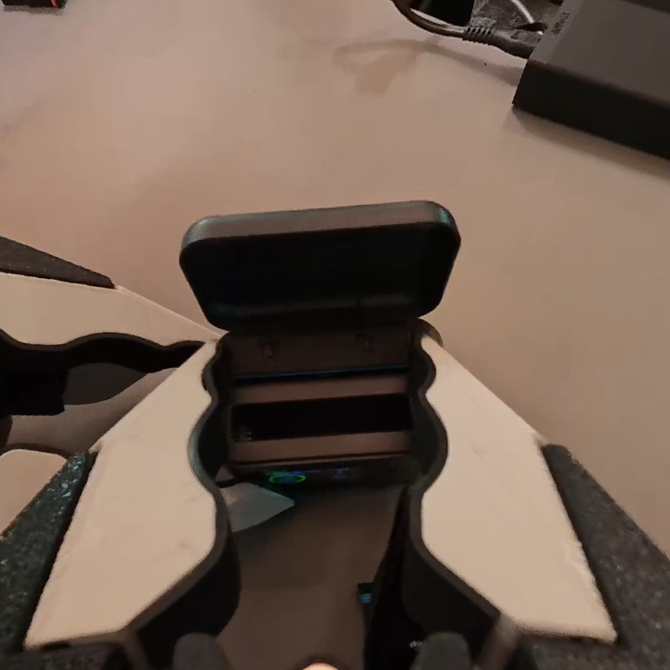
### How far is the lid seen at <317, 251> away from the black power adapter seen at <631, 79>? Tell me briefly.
Looks like 21.6 centimetres.

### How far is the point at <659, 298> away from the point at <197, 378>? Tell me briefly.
Looks like 21.2 centimetres.

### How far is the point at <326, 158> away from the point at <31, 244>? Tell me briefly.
Looks like 15.6 centimetres.

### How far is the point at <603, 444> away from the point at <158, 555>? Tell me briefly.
Looks like 18.1 centimetres.

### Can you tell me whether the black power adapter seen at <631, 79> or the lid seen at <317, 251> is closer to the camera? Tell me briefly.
That's the lid.

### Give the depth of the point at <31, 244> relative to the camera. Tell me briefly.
Looks like 24.2 centimetres.

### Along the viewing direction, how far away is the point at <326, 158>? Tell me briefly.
26.8 centimetres, roughly.

